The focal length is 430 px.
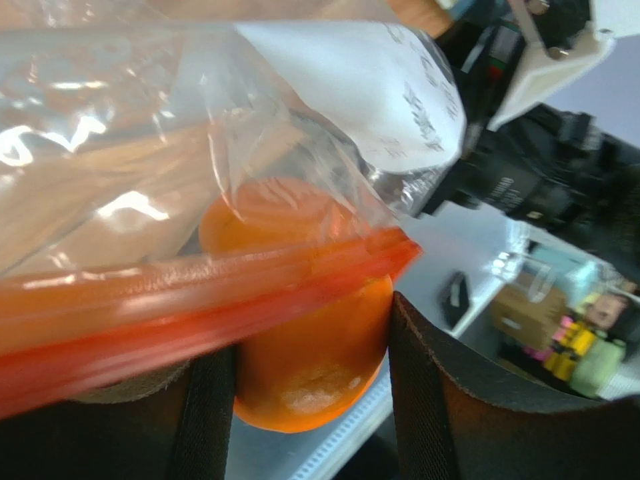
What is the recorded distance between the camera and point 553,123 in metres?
0.213

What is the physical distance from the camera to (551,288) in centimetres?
334.8

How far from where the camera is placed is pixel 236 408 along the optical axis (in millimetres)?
127

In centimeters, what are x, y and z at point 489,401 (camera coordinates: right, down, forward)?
(2.6, 2.4, 6.5)

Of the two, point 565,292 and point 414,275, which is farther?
point 565,292

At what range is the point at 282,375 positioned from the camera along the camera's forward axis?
0.379 feet

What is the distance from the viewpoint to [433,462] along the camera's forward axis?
0.300ft

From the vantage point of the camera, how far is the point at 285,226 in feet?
0.377

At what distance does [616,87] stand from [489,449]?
2.347 ft

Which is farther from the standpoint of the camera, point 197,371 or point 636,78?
point 636,78

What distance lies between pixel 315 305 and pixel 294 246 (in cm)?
1.6

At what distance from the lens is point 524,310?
332.3 cm

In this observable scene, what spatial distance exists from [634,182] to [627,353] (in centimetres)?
444.8

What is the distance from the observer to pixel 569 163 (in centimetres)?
21.2

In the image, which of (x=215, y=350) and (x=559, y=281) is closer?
(x=215, y=350)

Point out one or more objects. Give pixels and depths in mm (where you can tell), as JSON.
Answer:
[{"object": "orange", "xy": [313, 350], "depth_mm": 115}, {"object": "white label", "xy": [366, 90]}]

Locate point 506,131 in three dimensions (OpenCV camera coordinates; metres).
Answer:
(0.090, -0.053, 0.210)

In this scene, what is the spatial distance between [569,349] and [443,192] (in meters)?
4.119
